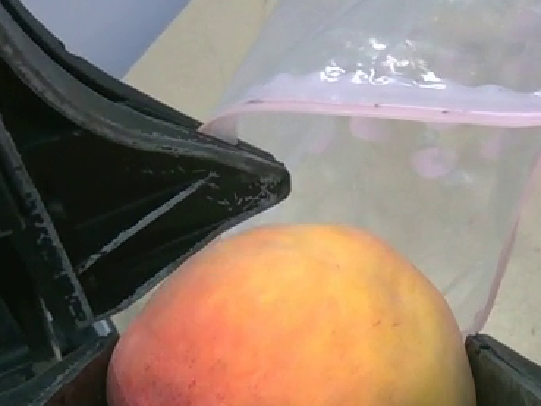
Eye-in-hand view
Query: Find which of the spot at pixel (323, 191) and the spot at pixel (13, 217) lies farther from the camera.
Result: spot at pixel (323, 191)
Query: Compare the depth of the spot at pixel (194, 321) and the spot at pixel (412, 170); which is closer to the camera?
Result: spot at pixel (194, 321)
Query: need distance the spot at pixel (412, 170) to the spot at pixel (235, 182)
Give it in centimetres. A rough figure will do. Digits only.
Result: 23
Query: I'd like to know the distance between the spot at pixel (13, 217) and the spot at pixel (260, 230). Give it in centimetres. A rough figure will do. Digits only.
Result: 6
Query: The spot at pixel (235, 182) vs the spot at pixel (260, 230): is the first one nearer the camera? True or false?
Result: false
